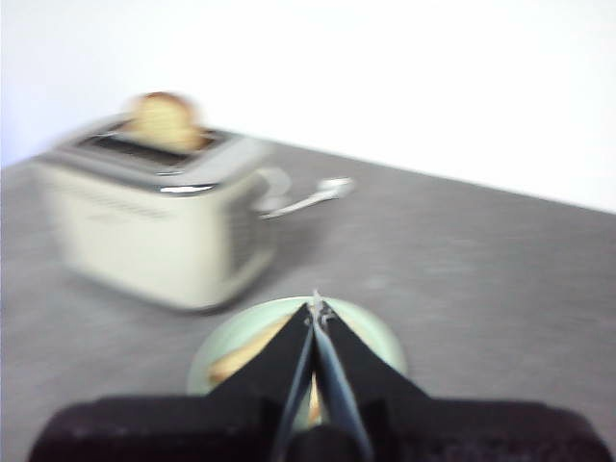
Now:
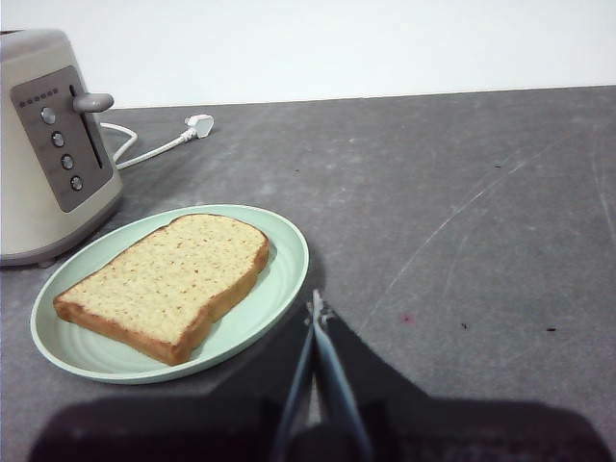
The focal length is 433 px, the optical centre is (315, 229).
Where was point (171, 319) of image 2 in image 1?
hidden
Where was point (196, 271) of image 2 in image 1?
hidden
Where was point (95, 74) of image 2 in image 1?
[254, 112]
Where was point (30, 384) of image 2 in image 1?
hidden
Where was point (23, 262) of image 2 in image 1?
[192, 309]
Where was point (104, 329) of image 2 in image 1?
hidden
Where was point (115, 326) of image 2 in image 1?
hidden
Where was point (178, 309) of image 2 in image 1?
hidden
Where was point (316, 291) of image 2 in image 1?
hidden
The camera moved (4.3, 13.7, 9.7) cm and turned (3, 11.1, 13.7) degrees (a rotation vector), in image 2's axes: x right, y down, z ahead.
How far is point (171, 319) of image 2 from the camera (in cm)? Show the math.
Same point in image 1: hidden, so can't triangulate
Depth by eye ~ 29.1 cm
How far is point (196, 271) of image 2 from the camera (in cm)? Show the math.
Same point in image 1: hidden, so can't triangulate
Depth by eye ~ 33.1 cm
